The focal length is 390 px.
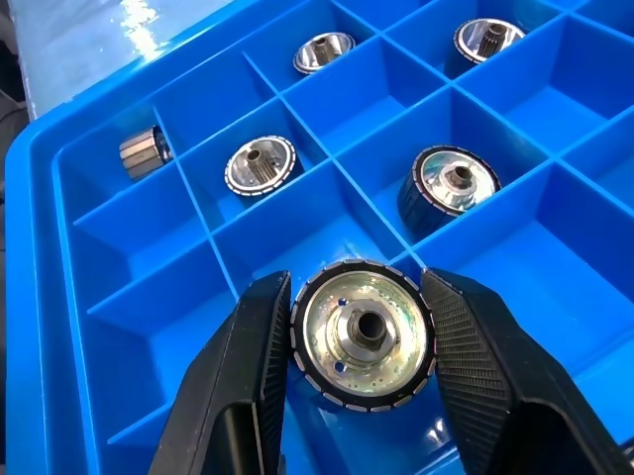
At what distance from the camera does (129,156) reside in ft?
0.601

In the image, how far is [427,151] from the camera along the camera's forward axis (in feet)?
0.489

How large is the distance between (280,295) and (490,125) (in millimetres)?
107

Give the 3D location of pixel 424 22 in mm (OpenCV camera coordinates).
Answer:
(52, -99, 179)

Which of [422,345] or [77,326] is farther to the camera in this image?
[77,326]

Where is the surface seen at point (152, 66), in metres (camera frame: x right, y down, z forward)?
(-0.074, -0.080, 0.182)

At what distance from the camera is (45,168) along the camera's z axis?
0.568ft

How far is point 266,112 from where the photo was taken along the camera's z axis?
0.173m

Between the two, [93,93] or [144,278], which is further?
[93,93]

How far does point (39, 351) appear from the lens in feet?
0.381

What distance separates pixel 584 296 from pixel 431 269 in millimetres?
69

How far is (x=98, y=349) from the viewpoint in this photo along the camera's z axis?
0.132m

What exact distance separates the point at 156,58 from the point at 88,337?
129mm

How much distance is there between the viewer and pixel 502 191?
0.122m

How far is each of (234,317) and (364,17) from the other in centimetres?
18.4

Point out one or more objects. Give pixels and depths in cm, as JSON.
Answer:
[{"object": "metal roller", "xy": [367, 335], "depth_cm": 9.3}]

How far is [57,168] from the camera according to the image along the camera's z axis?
0.176 meters
